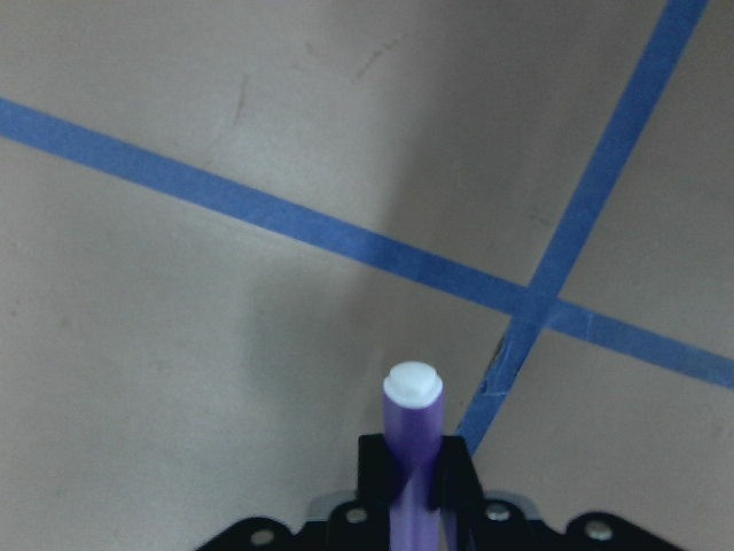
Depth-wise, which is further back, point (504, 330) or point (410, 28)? point (504, 330)
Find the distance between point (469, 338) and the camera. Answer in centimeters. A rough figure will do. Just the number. 17
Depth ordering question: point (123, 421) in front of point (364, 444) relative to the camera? No.
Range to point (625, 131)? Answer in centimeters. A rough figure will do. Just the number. 15
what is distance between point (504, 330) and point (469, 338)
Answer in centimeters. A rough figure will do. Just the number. 1
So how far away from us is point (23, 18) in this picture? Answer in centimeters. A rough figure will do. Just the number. 13
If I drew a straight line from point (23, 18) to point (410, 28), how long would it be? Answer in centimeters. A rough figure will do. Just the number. 10
